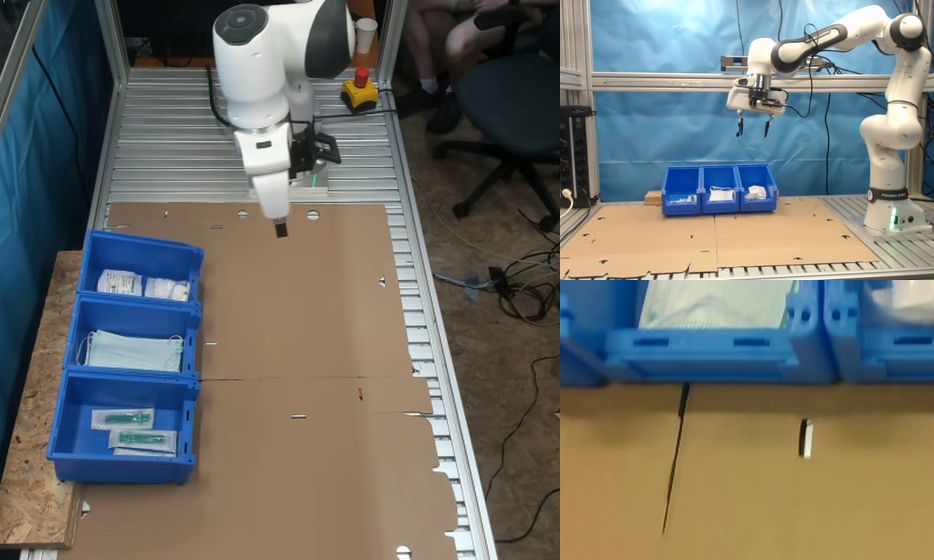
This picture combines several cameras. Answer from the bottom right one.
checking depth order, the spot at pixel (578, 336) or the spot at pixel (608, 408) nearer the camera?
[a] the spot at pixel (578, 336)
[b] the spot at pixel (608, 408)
[a] the spot at pixel (578, 336)

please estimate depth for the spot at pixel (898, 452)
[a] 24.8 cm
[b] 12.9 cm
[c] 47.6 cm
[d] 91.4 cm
[c] 47.6 cm

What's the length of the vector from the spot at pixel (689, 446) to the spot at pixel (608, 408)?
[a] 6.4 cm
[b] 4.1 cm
[a] 6.4 cm

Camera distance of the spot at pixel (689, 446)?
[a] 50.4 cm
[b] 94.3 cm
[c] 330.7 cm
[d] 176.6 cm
[a] 50.4 cm

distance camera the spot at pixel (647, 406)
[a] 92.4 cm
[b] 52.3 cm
[b] 52.3 cm

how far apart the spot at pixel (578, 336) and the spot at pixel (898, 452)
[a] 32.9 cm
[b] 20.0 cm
[b] 20.0 cm

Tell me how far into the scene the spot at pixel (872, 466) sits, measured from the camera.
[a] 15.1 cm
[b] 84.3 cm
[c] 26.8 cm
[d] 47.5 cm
[d] 47.5 cm

